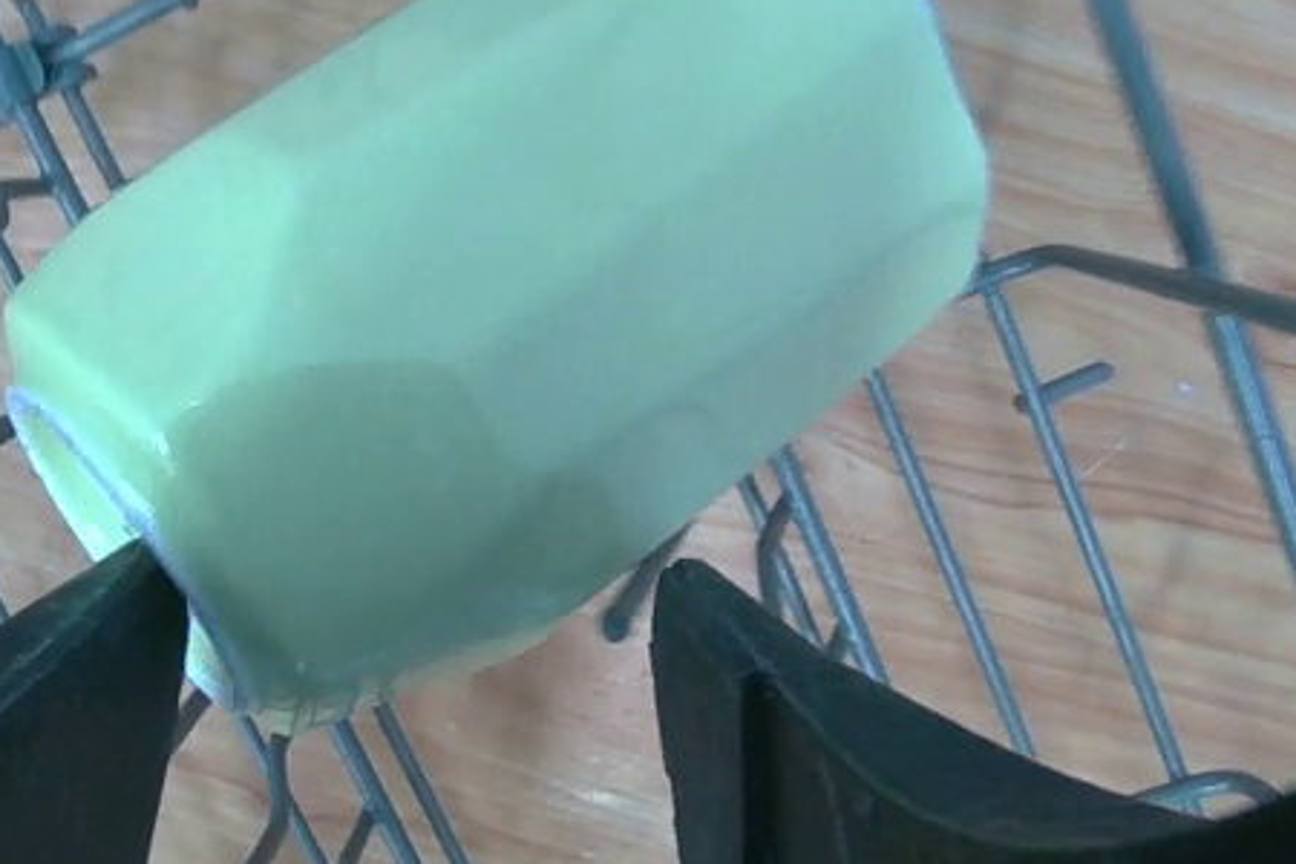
(1) Am I right that the mug is wider than 0.04 meters?
Solution: yes
(2) how long is the thing, the mug
No need to be exact.
Solution: 0.11 meters
(3) Need depth of the mug from the camera. No need to be exact.
Solution: 0.13 meters
